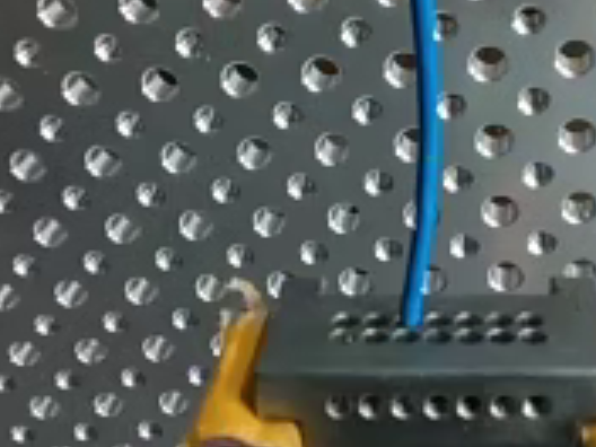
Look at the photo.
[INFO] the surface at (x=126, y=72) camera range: 10.0 inches
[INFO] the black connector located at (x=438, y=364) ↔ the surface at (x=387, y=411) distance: 0.3 inches
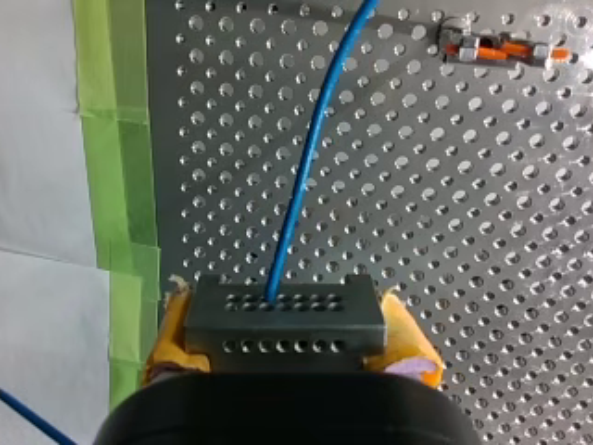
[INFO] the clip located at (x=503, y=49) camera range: 7.7 inches
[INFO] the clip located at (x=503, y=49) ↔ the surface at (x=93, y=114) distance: 11.3 inches
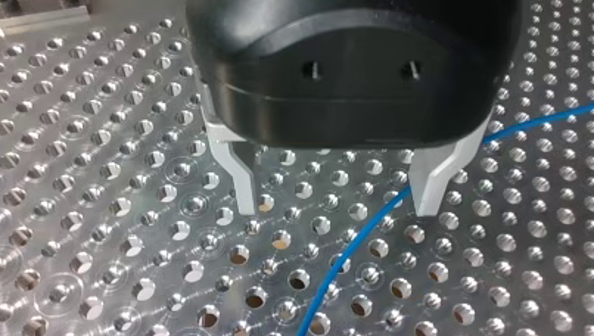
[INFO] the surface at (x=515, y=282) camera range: 7.9 inches
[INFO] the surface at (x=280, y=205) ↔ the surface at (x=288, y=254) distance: 1.0 inches
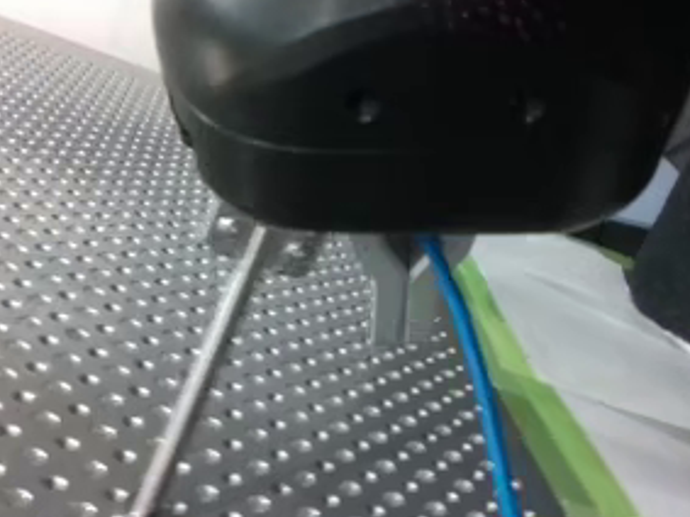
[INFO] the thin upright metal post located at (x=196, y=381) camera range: 8.6 inches
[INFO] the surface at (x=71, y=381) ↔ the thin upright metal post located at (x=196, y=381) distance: 3.7 inches
